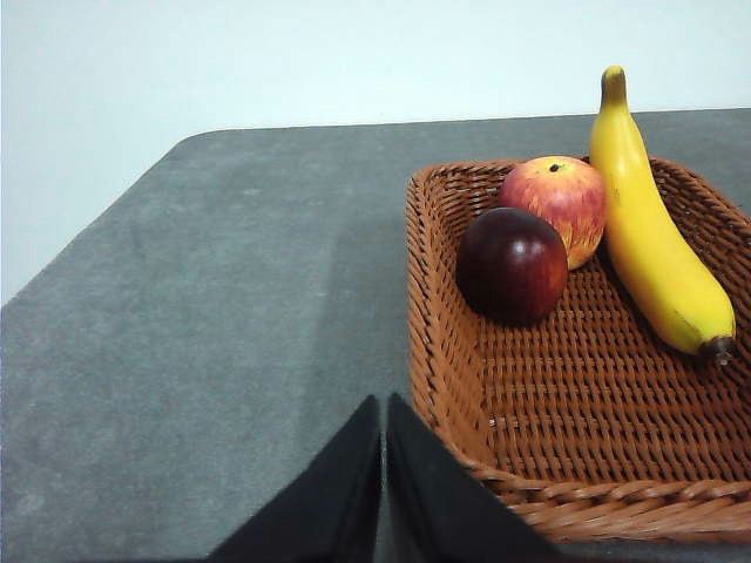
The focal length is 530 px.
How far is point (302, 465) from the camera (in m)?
0.25
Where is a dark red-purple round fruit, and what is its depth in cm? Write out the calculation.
Location: (512, 269)
Edge pixels: (503, 320), (522, 209)
Apparent size = sqrt((522 - 503)**2 + (320 - 209)**2) = 113 px
Real size ~ 6.5 cm
Depth = focal length * real size / apparent size = 530 * 6.5 / 113 = 30.5 cm
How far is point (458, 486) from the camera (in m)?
0.08
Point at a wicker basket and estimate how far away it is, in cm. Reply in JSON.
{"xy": [608, 434], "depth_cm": 24.9}
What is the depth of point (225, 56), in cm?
66.1
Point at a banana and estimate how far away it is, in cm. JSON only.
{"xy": [678, 296], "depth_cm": 27.9}
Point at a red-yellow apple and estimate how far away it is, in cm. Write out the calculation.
Location: (559, 188)
Edge pixels: (521, 163), (601, 236)
Apparent size = sqrt((601 - 521)**2 + (236 - 163)**2) = 108 px
Real size ~ 6.9 cm
Depth = focal length * real size / apparent size = 530 * 6.9 / 108 = 33.9 cm
